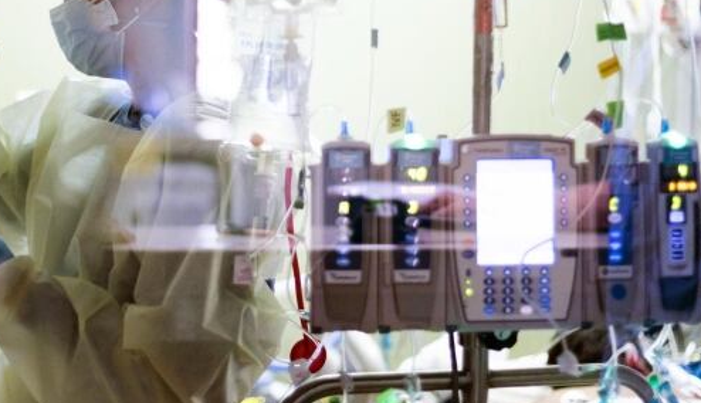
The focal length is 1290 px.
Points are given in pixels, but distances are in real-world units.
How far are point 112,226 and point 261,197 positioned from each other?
243 mm

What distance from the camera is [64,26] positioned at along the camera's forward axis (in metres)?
2.06

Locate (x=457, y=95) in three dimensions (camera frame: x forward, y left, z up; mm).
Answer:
(2235, -186, 184)

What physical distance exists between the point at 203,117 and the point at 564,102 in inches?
25.2

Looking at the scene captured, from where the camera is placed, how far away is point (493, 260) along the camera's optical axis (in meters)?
2.01

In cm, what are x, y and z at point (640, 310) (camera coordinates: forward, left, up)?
(206, -46, -17)

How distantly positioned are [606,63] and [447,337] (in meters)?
0.60

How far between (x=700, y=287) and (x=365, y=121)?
616 millimetres

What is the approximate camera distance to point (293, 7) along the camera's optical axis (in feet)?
6.87

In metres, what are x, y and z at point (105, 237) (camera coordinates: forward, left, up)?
(2.06, 0.39, -0.06)

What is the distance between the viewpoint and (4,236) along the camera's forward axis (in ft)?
6.84

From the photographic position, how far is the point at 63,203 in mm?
2072

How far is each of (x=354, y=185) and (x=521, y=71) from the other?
47cm

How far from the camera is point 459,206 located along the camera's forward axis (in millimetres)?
2016

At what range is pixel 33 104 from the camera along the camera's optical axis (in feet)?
6.95

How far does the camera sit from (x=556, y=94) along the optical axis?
89.5 inches

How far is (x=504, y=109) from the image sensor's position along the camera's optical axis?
219 centimetres

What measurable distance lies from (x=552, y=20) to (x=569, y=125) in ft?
0.79
